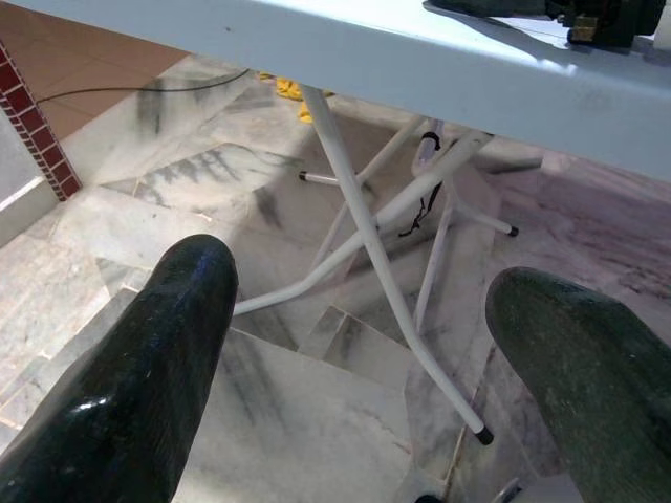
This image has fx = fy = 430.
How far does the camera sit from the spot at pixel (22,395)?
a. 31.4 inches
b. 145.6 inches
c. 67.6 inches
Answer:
a.
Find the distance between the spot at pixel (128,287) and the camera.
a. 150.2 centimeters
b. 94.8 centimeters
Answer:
b.
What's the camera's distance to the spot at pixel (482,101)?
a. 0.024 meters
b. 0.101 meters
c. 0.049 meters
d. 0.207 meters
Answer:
d.
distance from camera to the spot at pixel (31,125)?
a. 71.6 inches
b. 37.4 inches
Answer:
b.
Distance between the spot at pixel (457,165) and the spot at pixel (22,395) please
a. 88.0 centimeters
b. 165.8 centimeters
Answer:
a.
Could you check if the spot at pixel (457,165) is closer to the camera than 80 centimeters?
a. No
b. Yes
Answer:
b.
